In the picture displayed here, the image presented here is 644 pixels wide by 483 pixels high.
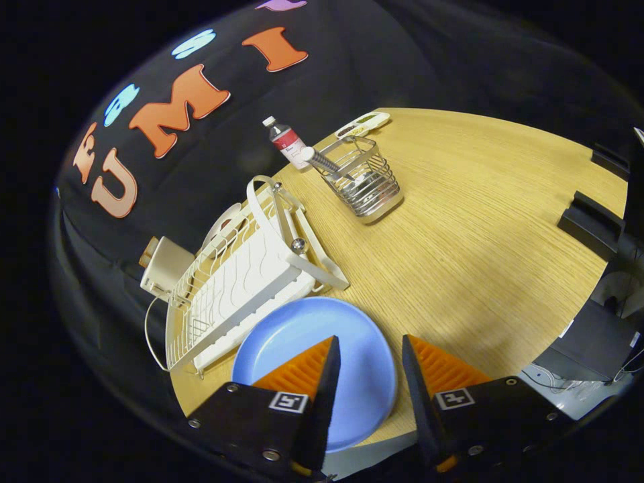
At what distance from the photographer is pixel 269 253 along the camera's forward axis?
1.248ft

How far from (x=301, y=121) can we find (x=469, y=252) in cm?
72.8

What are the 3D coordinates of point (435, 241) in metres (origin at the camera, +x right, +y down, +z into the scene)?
(0.110, -0.001, 0.195)

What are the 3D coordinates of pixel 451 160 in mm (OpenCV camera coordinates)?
(182, -141, 262)

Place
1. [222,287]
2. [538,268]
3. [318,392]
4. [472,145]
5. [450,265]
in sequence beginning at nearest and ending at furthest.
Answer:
[318,392] < [538,268] < [450,265] < [472,145] < [222,287]

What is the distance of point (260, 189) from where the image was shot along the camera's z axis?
684 millimetres

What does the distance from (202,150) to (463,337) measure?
86.0cm

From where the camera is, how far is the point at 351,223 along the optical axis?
0.965ft

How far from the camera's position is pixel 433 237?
0.20m

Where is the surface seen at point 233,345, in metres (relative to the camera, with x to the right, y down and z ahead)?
(-0.125, 0.151, 0.242)

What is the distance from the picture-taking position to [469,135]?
0.918ft

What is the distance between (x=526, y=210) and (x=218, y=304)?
1.664 feet

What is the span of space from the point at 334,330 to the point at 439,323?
9.7 cm

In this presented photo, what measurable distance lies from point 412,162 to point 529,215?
0.22 meters

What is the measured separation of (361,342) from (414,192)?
217 mm

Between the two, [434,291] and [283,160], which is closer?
[434,291]

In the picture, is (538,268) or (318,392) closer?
(318,392)

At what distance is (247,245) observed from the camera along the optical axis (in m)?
0.46

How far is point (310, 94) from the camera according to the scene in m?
0.60

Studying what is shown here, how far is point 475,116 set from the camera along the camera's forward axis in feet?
1.03

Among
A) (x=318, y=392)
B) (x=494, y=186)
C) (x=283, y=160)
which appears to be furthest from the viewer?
(x=283, y=160)

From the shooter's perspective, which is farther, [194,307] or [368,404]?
[194,307]

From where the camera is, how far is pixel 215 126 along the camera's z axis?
0.58 m
